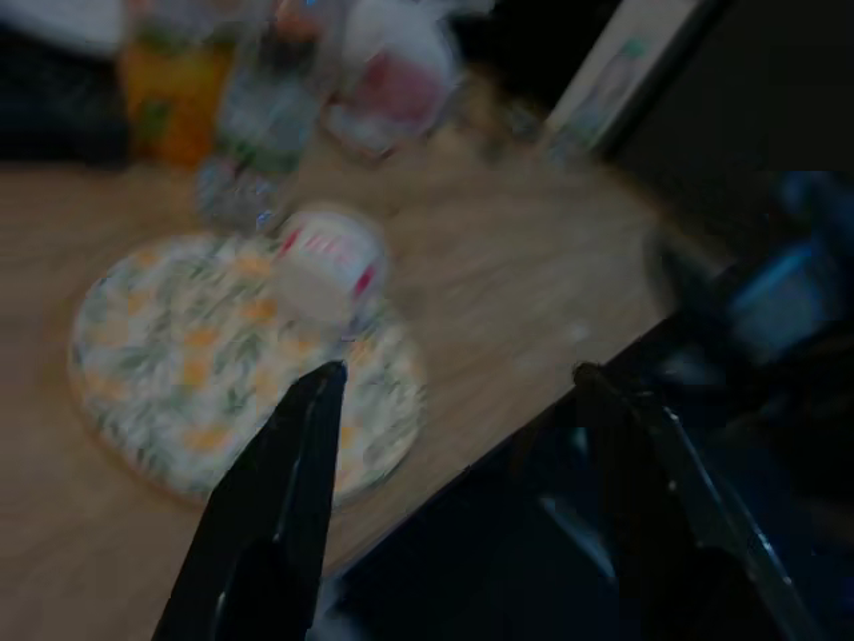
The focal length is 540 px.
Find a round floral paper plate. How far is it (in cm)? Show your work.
Location: (160, 362)
Edges: (71, 365), (423, 372)
Size in pixels = sqrt((423 - 71)^2 + (372 - 365)^2) = 352 px
Real size ≈ 17.5 cm
Distance from the camera = focal length * real size / size in pixels = 540 * 17.5 / 352 = 26.8 cm
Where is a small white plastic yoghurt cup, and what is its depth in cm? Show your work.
Location: (323, 262)
Edges: (276, 252), (381, 287)
Size in pixels = sqrt((381 - 276)^2 + (287 - 252)^2) = 111 px
Real size ≈ 6.1 cm
Distance from the camera = focal length * real size / size in pixels = 540 * 6.1 / 111 = 29.7 cm
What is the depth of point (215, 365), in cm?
26.1
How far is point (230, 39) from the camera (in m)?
0.30
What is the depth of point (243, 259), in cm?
32.0
